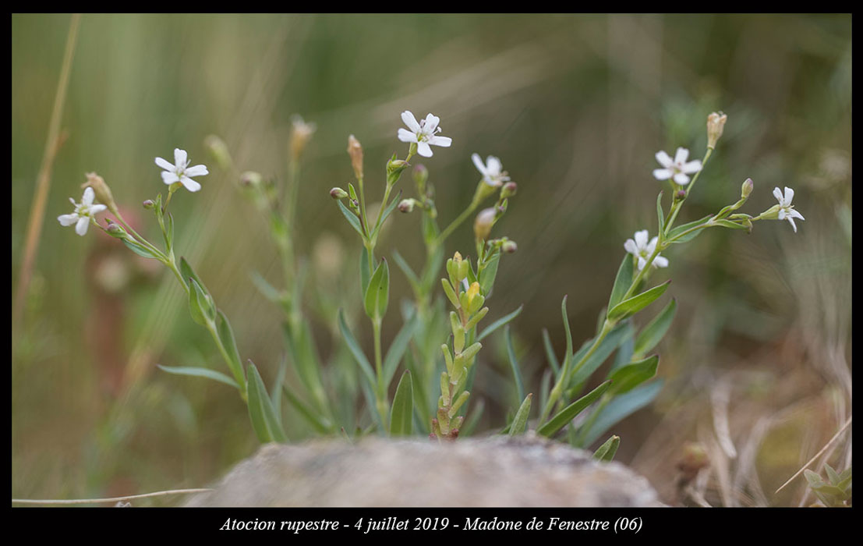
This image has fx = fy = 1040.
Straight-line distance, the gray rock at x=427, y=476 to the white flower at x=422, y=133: 7 centimeters.
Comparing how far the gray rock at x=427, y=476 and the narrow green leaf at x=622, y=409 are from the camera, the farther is the narrow green leaf.
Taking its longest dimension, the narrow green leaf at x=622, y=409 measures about 2 centimeters.
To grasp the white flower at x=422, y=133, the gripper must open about 1 centimeter.
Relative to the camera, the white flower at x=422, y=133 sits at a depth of 20 centimeters.
